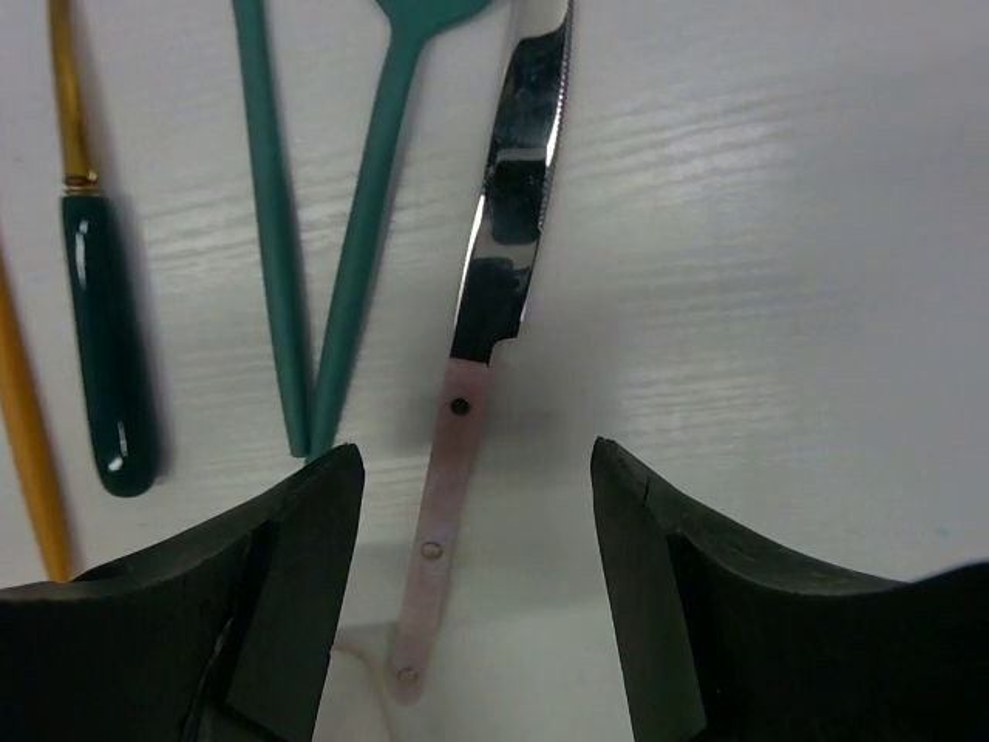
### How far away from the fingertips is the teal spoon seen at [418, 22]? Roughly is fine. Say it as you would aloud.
eleven centimetres

